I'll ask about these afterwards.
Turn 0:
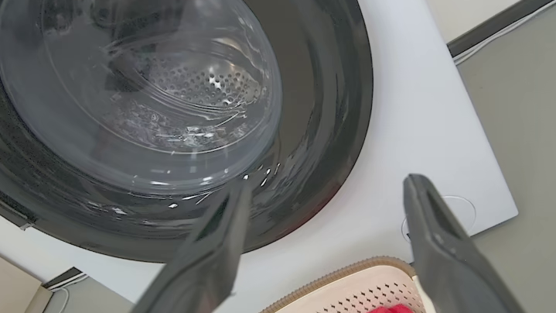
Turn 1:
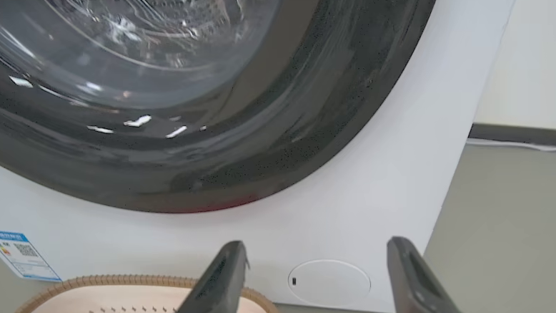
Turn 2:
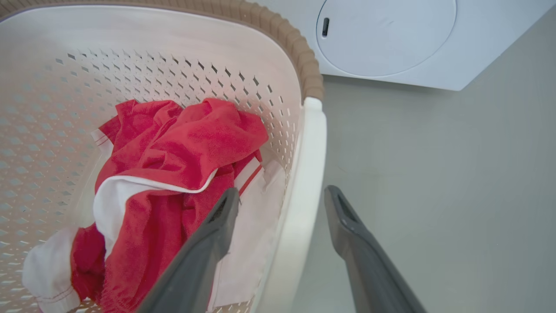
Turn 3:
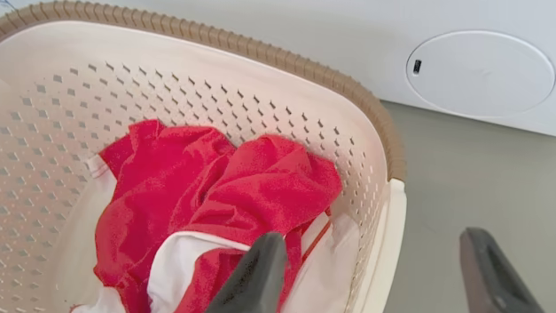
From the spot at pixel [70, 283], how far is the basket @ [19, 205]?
7 centimeters
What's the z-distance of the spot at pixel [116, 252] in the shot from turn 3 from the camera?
36 centimeters
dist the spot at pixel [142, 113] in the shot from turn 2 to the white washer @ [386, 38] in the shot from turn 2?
26 centimeters
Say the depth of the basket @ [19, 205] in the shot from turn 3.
37 centimeters
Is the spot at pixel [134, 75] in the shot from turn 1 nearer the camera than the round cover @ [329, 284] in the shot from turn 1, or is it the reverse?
The spot at pixel [134, 75] in the shot from turn 1
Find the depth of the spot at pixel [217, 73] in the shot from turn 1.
33 centimeters
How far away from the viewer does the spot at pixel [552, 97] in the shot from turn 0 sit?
67 centimeters
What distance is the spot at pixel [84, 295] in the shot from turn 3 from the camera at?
38 centimeters
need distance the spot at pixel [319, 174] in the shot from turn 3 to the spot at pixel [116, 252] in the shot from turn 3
17 centimeters
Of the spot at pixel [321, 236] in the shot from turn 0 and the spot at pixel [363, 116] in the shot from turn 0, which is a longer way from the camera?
The spot at pixel [321, 236] in the shot from turn 0
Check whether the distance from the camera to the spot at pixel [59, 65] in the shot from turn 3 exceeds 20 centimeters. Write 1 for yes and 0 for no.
1
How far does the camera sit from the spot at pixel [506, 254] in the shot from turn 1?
57 centimeters
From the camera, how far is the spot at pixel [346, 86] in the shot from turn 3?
27 centimeters
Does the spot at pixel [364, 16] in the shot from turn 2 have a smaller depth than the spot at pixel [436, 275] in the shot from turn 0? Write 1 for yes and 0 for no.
0
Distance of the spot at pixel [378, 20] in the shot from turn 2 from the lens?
19 centimeters
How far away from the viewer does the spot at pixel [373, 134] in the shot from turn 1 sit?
33 centimeters
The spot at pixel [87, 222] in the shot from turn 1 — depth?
46 centimeters
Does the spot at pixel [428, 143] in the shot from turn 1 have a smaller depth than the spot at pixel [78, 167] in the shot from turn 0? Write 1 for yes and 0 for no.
1
